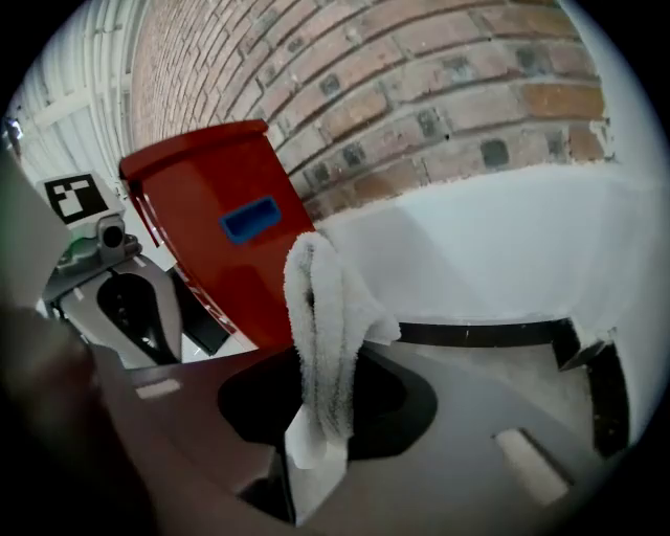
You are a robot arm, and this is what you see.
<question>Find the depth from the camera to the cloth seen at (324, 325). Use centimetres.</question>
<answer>approximately 7.7 cm</answer>
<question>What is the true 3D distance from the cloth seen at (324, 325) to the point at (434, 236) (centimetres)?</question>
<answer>approximately 22.2 cm</answer>
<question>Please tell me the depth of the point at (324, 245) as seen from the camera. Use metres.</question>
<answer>approximately 0.086 m</answer>
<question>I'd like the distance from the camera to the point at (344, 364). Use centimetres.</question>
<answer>approximately 7.6 cm</answer>
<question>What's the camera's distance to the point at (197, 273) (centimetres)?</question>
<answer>approximately 12.4 cm</answer>
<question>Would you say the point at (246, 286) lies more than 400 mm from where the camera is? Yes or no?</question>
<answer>no</answer>
